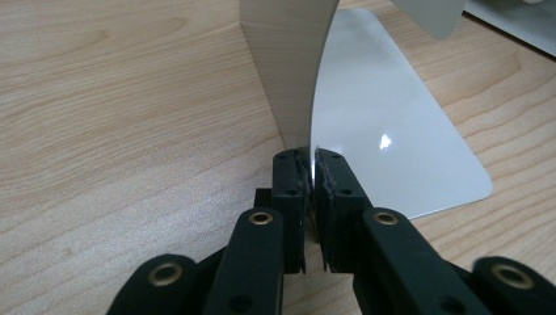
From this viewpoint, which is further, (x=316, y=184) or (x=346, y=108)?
(x=346, y=108)

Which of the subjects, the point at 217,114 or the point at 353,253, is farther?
the point at 217,114

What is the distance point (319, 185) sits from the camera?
0.283ft

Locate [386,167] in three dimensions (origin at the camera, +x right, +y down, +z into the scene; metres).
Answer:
(0.042, 0.004, 0.111)

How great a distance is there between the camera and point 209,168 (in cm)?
11.7

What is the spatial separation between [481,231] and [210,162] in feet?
0.373

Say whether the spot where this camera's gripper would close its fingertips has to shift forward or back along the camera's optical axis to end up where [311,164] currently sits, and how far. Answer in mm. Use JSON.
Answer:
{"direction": "back", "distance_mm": 21}

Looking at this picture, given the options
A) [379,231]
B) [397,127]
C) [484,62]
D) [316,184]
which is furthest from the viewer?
[484,62]

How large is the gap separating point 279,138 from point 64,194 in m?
0.086

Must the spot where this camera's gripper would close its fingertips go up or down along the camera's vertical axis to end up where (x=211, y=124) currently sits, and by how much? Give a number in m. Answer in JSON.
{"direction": "up", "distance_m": 0.023}

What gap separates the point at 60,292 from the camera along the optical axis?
0.292 feet

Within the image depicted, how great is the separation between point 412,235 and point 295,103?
0.170 feet

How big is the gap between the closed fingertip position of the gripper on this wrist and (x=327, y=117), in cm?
3.2

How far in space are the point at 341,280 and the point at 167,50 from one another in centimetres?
13.8

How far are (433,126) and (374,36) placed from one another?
75 mm

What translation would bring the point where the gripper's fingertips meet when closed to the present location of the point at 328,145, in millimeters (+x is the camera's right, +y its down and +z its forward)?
(11, -13, 3)

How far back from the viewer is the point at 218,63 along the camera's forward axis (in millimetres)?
148

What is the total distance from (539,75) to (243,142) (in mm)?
183

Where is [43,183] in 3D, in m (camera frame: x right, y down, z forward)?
(-0.088, 0.009, 0.106)

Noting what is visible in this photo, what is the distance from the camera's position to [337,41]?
0.555 ft

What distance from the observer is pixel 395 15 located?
189 mm

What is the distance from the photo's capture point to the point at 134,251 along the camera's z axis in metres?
0.097

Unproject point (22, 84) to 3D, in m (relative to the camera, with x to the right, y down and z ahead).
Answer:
(-0.117, -0.033, 0.129)

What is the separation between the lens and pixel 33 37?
145 mm

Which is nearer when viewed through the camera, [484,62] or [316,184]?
[316,184]

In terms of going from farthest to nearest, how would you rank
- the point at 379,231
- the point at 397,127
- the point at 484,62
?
1. the point at 484,62
2. the point at 397,127
3. the point at 379,231

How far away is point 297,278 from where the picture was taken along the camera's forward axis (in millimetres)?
98
